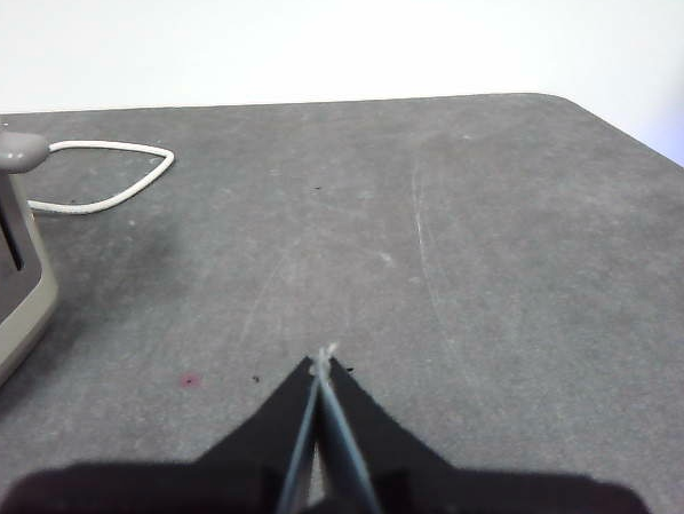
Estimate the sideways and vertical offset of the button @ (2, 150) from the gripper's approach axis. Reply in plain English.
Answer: The in-plane displacement from the gripper axis to the button @ (2, 150) amounts to 14.8 cm to the left and 3.6 cm up.
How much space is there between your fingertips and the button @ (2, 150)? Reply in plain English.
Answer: Right now, the button @ (2, 150) is 19.7 cm from the gripper tips.
